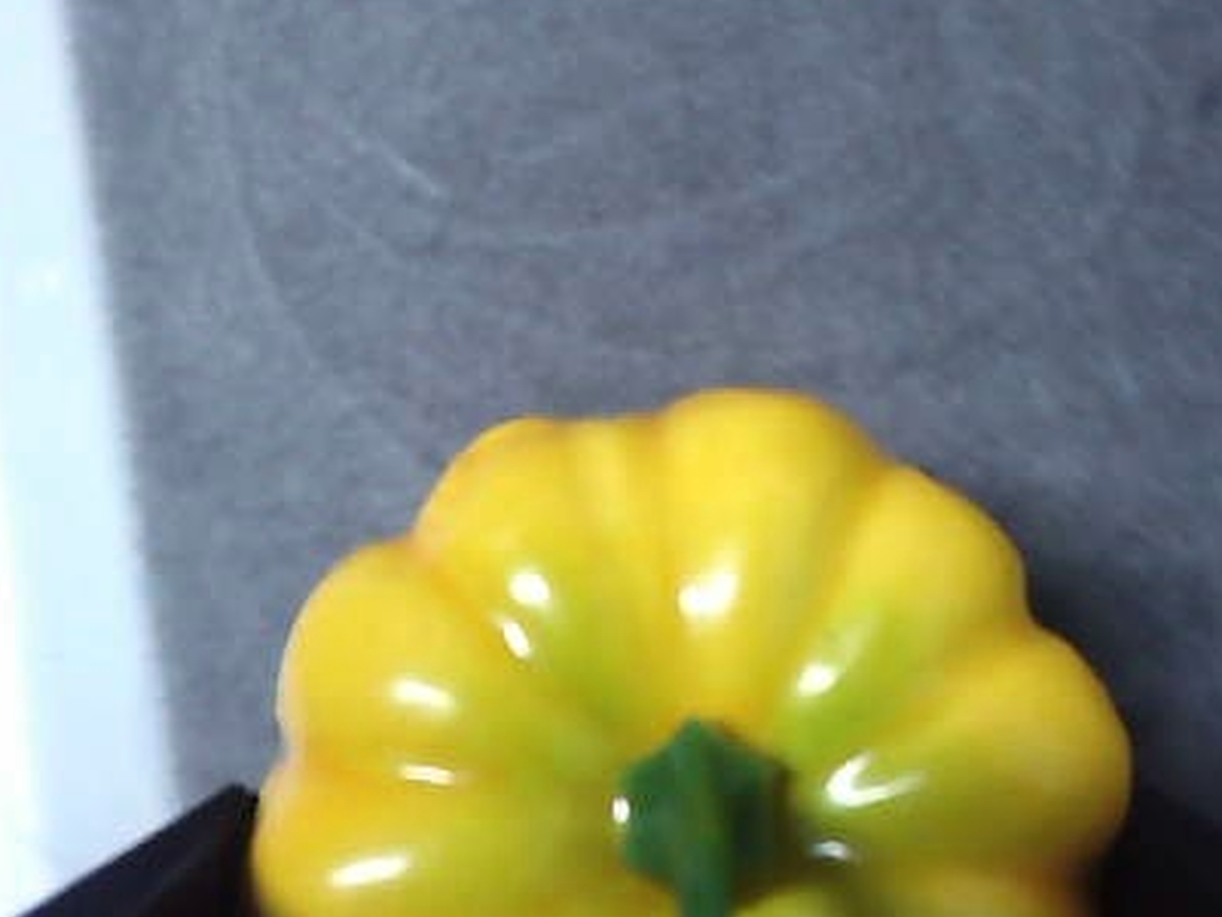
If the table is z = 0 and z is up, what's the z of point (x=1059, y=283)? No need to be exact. 0 inches
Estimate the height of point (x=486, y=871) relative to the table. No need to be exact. 3 inches
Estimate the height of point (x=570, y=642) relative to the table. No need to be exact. 3 inches
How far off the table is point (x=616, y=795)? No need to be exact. 3 inches
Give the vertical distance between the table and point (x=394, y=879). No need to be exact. 3 inches
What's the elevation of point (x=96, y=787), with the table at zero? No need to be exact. 0 inches
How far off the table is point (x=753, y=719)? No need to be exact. 3 inches
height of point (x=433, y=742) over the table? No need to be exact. 3 inches
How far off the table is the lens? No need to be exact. 7 inches
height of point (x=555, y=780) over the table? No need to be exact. 3 inches
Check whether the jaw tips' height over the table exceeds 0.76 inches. Yes
